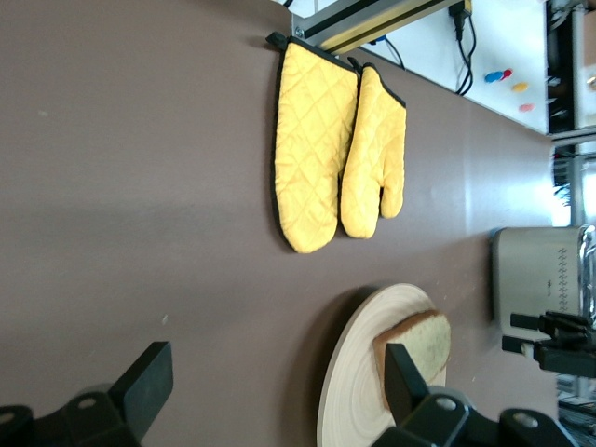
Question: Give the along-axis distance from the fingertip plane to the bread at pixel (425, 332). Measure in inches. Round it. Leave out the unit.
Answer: 14

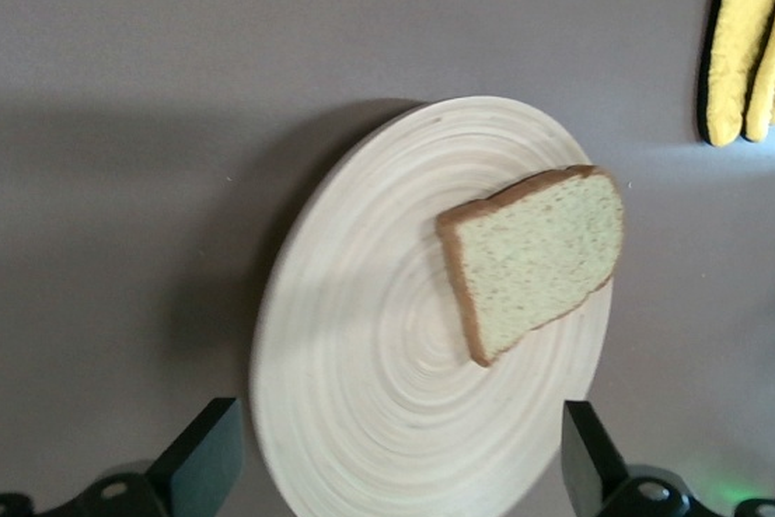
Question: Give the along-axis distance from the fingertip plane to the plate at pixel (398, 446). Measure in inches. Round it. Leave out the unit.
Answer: 7

